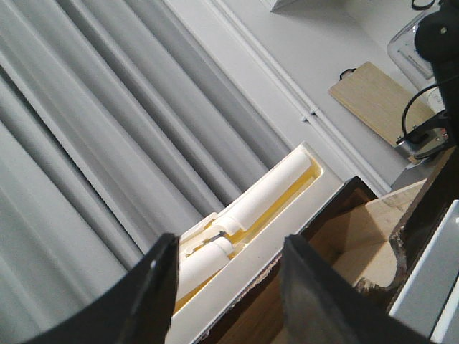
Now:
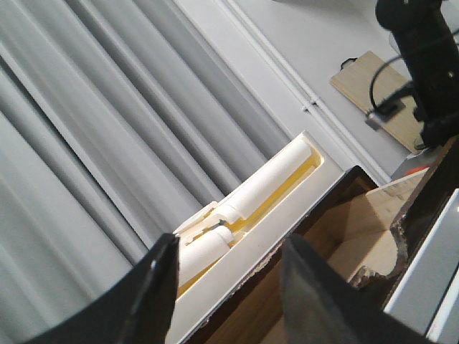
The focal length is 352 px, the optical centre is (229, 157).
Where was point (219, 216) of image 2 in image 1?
[219, 227]
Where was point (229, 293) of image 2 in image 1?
[229, 305]
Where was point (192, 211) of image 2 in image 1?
[192, 221]
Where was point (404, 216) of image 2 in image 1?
[402, 227]
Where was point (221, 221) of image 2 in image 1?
[221, 232]
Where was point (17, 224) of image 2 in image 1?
[16, 235]
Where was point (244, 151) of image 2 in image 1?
[244, 161]
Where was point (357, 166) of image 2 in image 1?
[356, 177]
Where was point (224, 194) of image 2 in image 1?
[224, 205]
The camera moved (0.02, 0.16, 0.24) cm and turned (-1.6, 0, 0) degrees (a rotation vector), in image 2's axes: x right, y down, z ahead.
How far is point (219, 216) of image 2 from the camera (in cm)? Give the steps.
Match in image 1: (219, 227)
Lens distortion: small
With the camera's turn undone = (219, 227) rotated by (1.6, 0, 0) degrees = (219, 217)
Disparity in y = 217 - 216 = 1 px, too small to triangulate
Depth by eye ~ 37.2 cm
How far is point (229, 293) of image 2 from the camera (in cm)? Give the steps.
Match in image 1: (229, 305)
Lens distortion: small
With the camera's turn undone = (229, 305) rotated by (1.6, 0, 0) degrees = (229, 294)
Disparity in y = 294 - 293 = 1 px, too small to triangulate
Depth by eye ~ 32.4 cm
